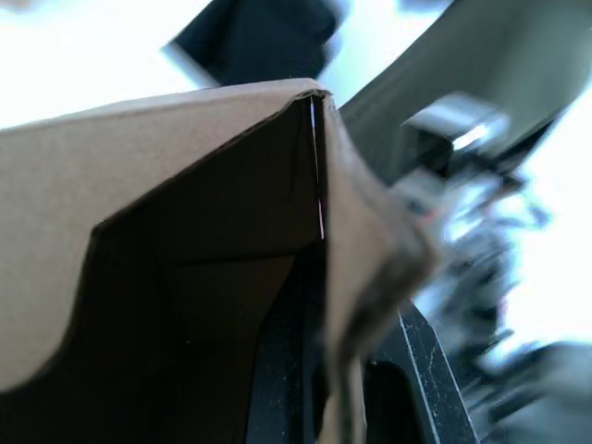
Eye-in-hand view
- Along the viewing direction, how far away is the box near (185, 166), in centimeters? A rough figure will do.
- about 6 centimeters
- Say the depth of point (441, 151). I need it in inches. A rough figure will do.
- about 8 inches
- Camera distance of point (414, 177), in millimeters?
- about 224 millimeters
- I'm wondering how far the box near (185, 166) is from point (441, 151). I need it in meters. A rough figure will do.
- about 0.18 meters
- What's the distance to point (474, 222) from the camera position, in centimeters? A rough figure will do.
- about 23 centimeters
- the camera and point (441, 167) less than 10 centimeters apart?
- no
